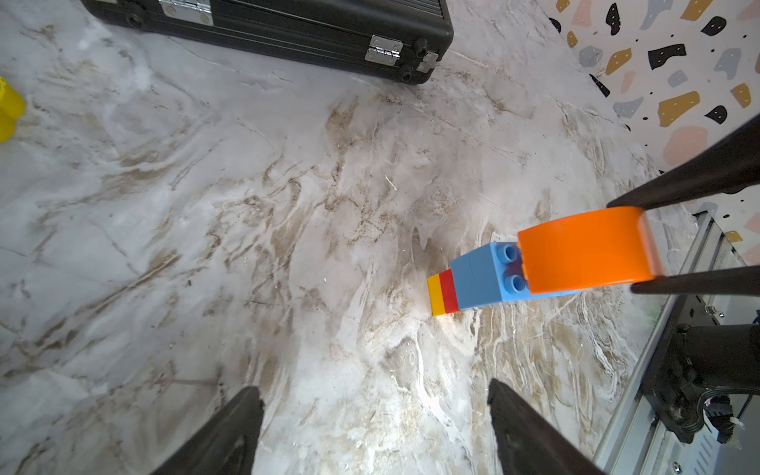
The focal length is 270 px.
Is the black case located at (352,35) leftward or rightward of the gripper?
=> left
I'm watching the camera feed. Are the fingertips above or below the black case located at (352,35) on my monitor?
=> Below
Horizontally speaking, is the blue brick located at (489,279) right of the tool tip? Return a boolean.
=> True
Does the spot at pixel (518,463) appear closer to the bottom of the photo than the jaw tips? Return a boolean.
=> True
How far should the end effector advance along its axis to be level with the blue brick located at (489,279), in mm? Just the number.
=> 65
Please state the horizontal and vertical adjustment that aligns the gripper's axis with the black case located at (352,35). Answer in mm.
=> left: 20, up: 138
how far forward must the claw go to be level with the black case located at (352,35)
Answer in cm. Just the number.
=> 22.9
